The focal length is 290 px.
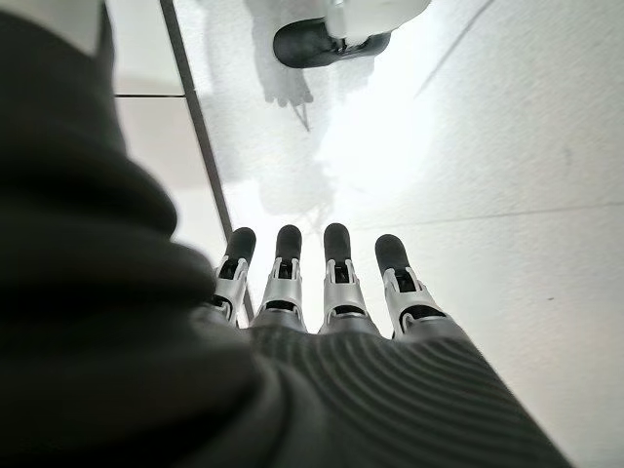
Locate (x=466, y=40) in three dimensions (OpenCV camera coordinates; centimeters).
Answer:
(28.0, -30.6, 44.5)

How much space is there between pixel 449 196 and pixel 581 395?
2.119 ft

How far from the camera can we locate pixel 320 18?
0.44m

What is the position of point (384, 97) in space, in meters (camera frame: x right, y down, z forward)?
(0.166, -0.237, 0.493)

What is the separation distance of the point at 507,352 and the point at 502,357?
18mm

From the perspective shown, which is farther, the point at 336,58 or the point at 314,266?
the point at 314,266

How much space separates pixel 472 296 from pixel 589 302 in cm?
23.0

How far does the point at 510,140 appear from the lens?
0.49m

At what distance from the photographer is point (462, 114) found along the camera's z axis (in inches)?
19.23

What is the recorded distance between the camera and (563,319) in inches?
24.23

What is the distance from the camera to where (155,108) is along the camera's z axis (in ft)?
1.26

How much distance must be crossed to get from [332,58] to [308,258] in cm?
38.0

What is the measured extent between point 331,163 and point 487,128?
0.880 feet

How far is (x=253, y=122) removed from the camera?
1.743 ft

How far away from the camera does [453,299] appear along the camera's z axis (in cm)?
64.0

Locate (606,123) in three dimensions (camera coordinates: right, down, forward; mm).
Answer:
(527, -187, 457)

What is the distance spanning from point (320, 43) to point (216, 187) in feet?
0.99

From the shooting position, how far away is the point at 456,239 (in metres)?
0.58

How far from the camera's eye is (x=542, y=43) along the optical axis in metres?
0.43

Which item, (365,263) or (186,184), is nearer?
(186,184)
